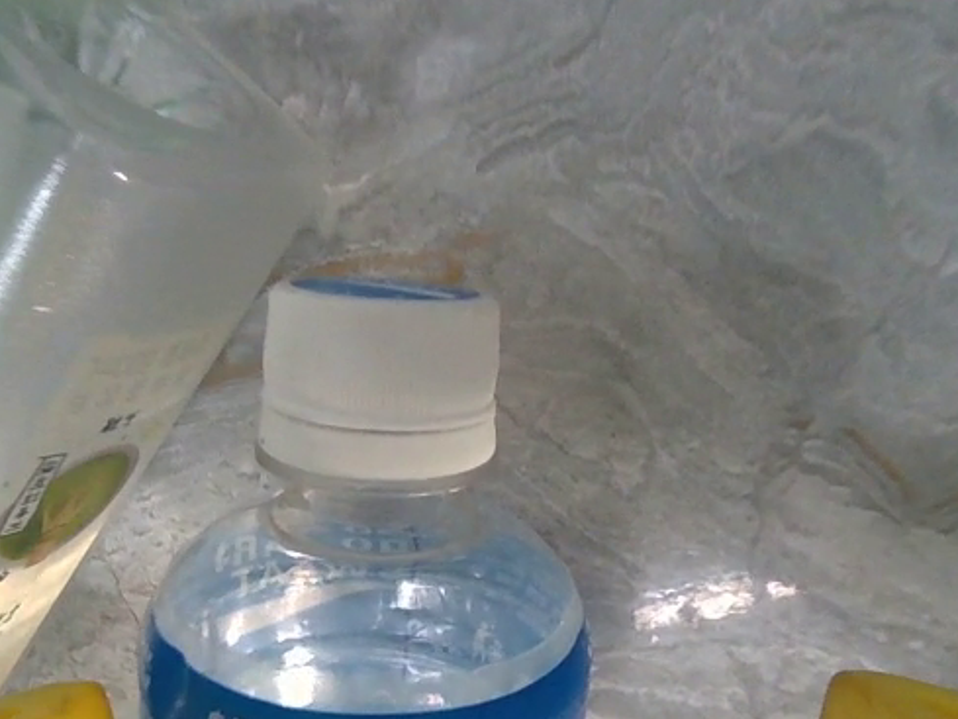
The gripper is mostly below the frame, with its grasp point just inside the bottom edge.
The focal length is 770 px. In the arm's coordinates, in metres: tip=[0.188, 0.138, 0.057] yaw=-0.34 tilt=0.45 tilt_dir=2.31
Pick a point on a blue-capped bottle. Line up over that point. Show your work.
Blue-capped bottle: at (365, 661)
Going straight down, the gripper lands at: (469, 715)
Error right in the picture: about -0.009 m
Error up in the picture: about 0.011 m
Picture right, in the arm's axes = (cos(yaw), sin(yaw)) = (cos(-0.34), sin(-0.34)) = (0.943, -0.333)
Picture up, in the arm's axes = (-sin(yaw), cos(yaw)) = (0.333, 0.943)
Move = error right * picture right + error up * picture up = -0.009 * (0.943, -0.333) + 0.011 * (0.333, 0.943) = (-0.005, 0.013) m
Target = tip + move = (0.188, 0.138) + (-0.005, 0.013) = (0.183, 0.151) m
Length of the move = sqrt((-0.005)^2 + 0.013^2) = 0.014 m
Already lined up (within 0.02 m)? 0.014 < 0.02, so yes
